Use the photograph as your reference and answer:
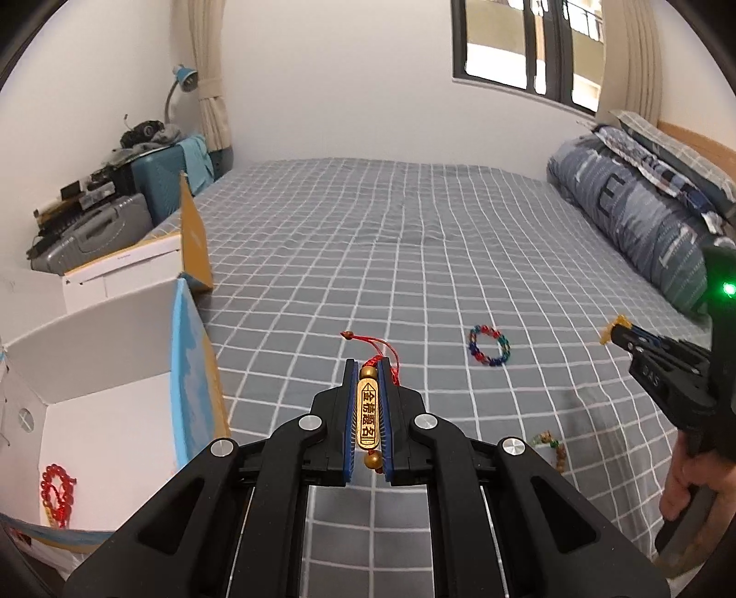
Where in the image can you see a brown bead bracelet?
[550, 448]

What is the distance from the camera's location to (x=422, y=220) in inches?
27.84

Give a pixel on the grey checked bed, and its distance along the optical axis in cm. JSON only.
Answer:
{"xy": [413, 256], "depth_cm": 54.7}

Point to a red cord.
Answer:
(377, 358)

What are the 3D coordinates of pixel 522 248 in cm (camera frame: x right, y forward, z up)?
(38.1, 60.6, 13.1)

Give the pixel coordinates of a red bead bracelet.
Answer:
(58, 494)

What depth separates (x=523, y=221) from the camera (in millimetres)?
745

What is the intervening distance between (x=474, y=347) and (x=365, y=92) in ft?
3.475

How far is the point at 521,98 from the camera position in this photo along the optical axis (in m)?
0.800

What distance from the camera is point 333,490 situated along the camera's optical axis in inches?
7.87

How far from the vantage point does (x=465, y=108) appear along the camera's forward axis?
884mm

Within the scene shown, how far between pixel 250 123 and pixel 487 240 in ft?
3.578

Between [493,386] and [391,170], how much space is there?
91.1 centimetres

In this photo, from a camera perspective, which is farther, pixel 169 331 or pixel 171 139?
pixel 171 139

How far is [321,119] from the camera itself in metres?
0.976

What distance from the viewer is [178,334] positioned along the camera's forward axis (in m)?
0.180

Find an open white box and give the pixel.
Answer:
(106, 323)

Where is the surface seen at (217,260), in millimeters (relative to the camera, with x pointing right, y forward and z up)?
(-316, 536, 90)

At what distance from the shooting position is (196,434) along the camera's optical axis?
0.141 m

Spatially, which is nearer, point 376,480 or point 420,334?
point 376,480

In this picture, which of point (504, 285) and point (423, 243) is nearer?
point (504, 285)

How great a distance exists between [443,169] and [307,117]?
59.9 cm
